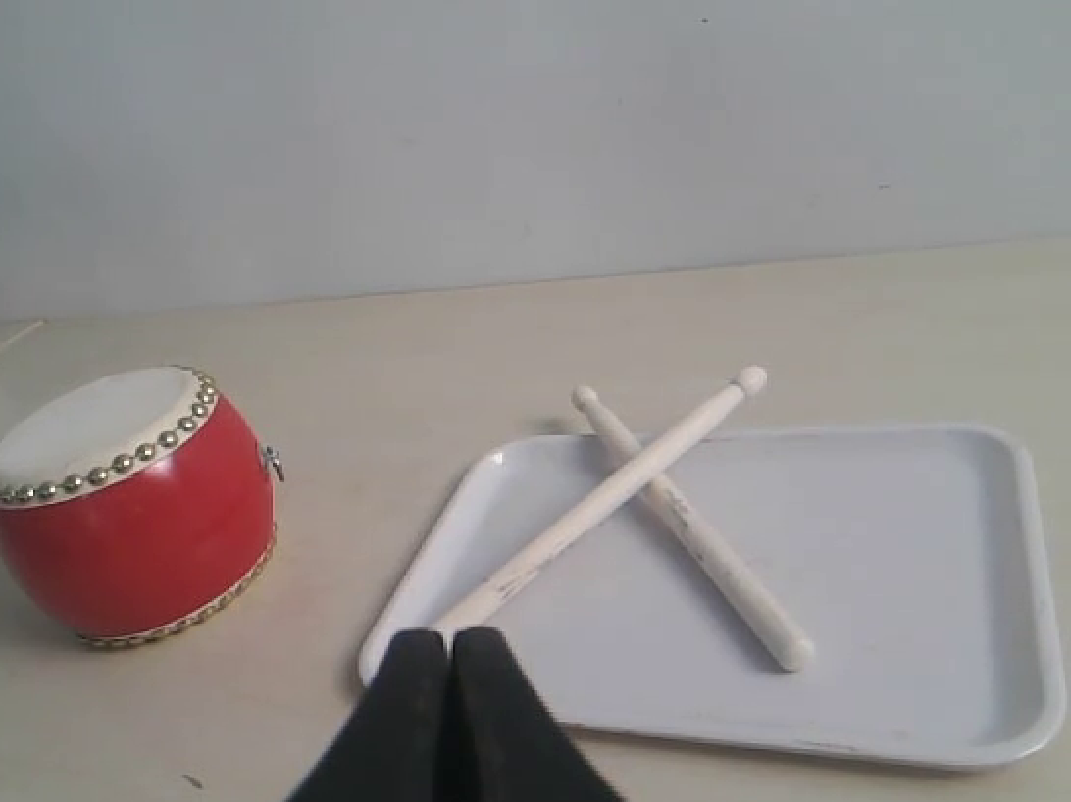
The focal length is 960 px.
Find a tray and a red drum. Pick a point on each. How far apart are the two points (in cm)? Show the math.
Tray: pixel (895, 538), depth ≈ 40.6 cm
Red drum: pixel (126, 495), depth ≈ 43.9 cm
Offset across the image ≈ 33.2 cm
Depth offset = 43.9 - 40.6 = 3.3 cm
Distance = √(offset across the image² + depth offset²) = √(33.2² + 3.3²) = 33.4 cm
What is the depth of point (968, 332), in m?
0.528
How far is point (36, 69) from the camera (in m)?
0.837
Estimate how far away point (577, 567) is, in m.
0.447
